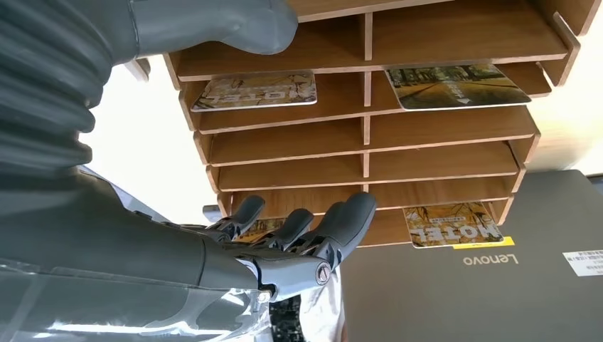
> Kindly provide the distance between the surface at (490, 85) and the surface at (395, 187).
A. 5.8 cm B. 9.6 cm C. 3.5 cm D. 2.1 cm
B.
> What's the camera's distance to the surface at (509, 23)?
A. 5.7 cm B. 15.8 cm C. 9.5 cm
B.
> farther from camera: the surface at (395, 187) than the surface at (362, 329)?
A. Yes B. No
B.
